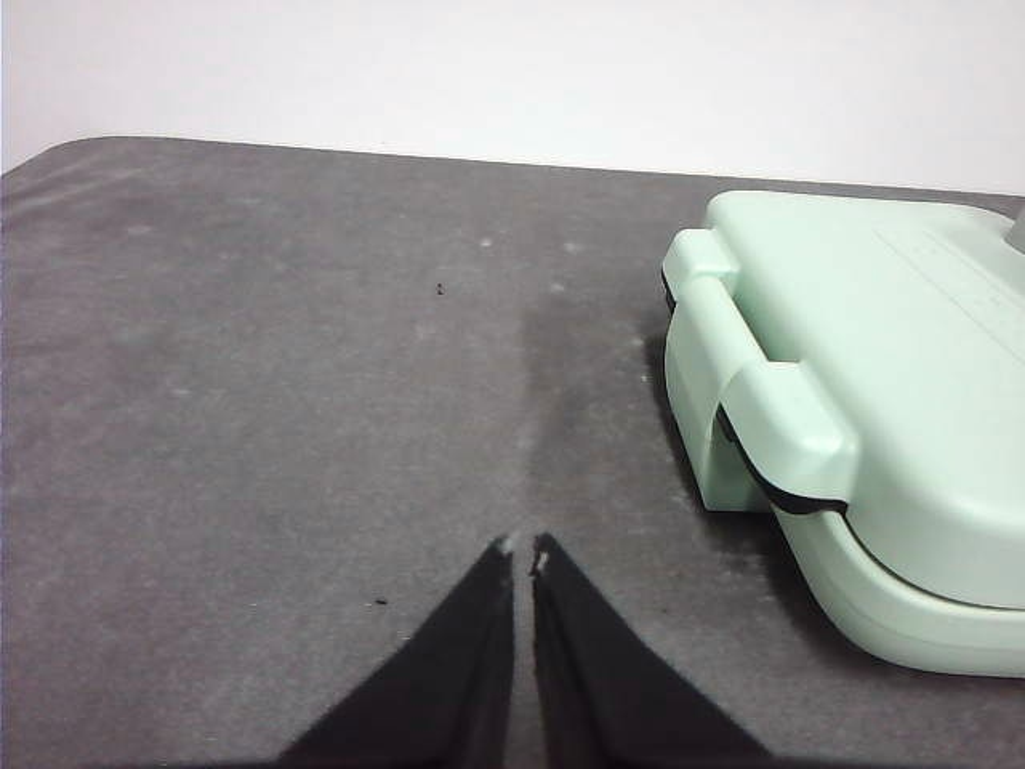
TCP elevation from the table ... 114 millimeters
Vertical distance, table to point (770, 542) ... 0 millimeters
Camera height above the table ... 207 millimeters
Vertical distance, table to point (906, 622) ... 43 millimeters
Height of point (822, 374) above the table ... 83 millimeters
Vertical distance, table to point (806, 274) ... 88 millimeters
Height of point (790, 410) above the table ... 79 millimeters
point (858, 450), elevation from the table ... 79 millimeters
